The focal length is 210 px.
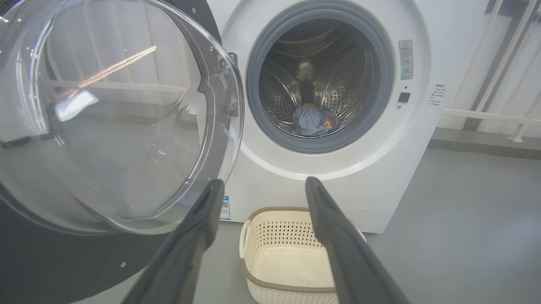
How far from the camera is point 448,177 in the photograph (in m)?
0.956

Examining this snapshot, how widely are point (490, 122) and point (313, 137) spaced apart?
1.502 metres

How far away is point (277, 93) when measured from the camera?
73.8cm

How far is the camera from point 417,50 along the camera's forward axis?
40.3 cm

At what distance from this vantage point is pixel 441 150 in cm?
121.3

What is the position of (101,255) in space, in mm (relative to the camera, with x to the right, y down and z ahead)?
(-194, 125, 228)

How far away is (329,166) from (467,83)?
1254 mm

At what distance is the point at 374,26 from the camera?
0.387 m

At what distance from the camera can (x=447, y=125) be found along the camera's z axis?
1323mm

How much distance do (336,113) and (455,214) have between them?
61.7 centimetres

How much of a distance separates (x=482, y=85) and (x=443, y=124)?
29.8 centimetres

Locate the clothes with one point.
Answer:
[313,121]

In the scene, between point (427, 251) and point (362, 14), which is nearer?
point (362, 14)

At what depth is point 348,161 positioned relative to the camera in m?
0.539

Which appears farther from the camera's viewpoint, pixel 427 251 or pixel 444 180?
pixel 444 180

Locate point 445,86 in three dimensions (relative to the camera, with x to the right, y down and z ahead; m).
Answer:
(0.369, -0.129, 0.419)

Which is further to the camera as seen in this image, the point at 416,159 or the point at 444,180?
the point at 444,180

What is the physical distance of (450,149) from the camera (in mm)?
1207
